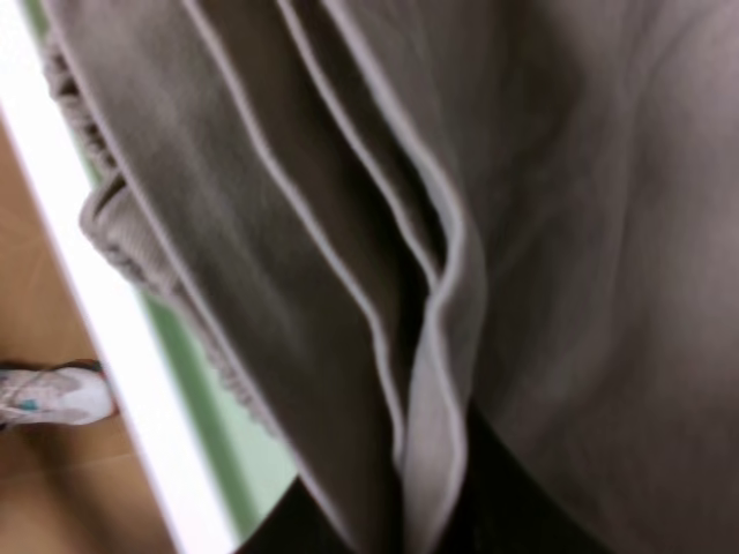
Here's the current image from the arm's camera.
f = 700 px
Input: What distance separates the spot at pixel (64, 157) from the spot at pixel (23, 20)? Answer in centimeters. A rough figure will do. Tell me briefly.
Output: roughly 5 cm
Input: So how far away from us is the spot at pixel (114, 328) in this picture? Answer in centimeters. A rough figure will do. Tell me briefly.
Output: I'd say 26 cm.
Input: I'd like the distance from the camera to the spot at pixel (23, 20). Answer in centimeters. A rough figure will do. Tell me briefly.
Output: About 25 cm.
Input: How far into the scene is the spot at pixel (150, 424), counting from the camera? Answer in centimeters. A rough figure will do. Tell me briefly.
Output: 26 cm from the camera.
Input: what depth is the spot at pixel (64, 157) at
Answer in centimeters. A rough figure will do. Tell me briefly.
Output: 26 cm.
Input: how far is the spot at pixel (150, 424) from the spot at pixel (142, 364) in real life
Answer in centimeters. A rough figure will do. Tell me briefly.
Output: Looks like 2 cm.
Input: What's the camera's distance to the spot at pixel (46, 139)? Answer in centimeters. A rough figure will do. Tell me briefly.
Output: Its depth is about 26 cm.
